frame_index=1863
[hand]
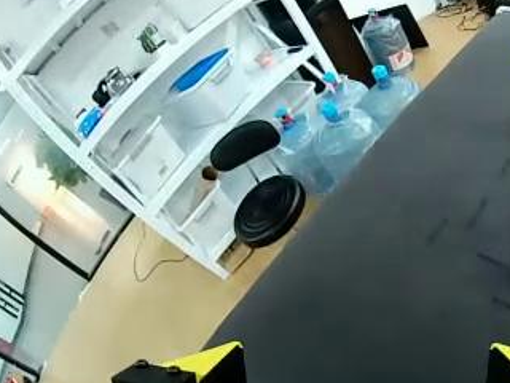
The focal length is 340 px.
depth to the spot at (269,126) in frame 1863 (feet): 4.0
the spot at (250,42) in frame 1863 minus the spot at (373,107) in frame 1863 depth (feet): 1.9
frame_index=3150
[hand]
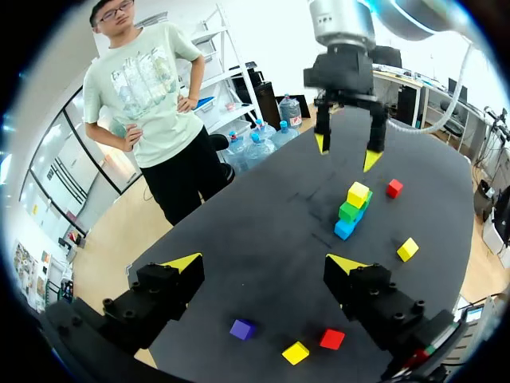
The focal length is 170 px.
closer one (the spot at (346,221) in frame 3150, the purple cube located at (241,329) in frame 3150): purple cube located at (241,329) in frame 3150
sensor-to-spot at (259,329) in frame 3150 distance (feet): 0.7
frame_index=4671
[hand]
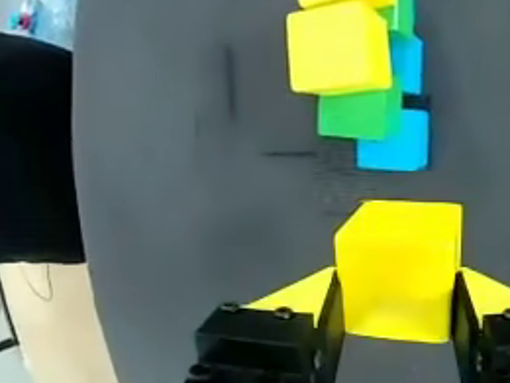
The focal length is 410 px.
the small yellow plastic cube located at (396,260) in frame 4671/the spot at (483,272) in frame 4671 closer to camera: small yellow plastic cube located at (396,260) in frame 4671
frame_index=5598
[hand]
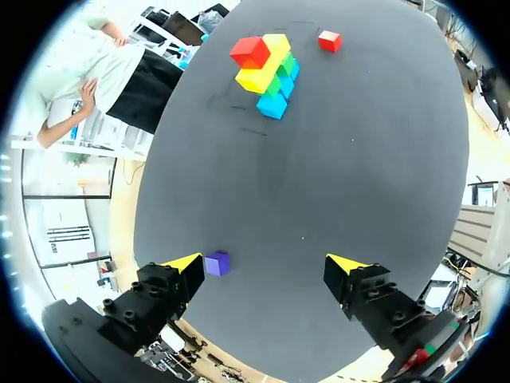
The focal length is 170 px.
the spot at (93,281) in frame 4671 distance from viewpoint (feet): 1.4
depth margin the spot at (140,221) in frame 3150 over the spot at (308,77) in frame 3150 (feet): 5.1
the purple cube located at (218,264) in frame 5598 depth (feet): 0.8
